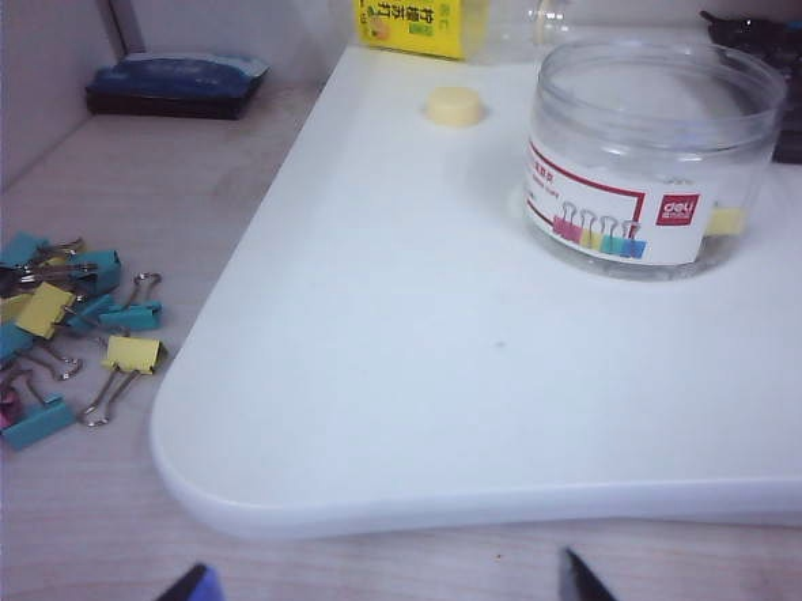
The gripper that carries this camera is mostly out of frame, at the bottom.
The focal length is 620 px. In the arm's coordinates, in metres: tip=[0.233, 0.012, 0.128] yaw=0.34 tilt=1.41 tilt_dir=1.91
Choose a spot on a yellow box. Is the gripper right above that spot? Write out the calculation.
Yellow box: at (423, 25)
Spot straight below the gripper: below the picture
Gap right in the picture: about -0.013 m
Gap up in the picture: about 0.423 m
Picture right, in the arm's axes = (cos(yaw), sin(yaw)) = (cos(0.34), sin(0.34)) = (0.943, 0.333)
Picture up, in the arm's axes = (-sin(yaw), cos(yaw)) = (-0.333, 0.943)
Move = gap right * picture right + gap up * picture up = -0.013 * (0.943, 0.333) + 0.423 * (-0.333, 0.943) = (-0.153, 0.395) m
New position = tip + move = (0.233, 0.012) + (-0.153, 0.395) = (0.080, 0.407) m
Distance to move = sqrt((-0.153)^2 + 0.395^2) = 0.424 m
Lined up (within 0.02 m)? 0.424 >= 0.02, so no
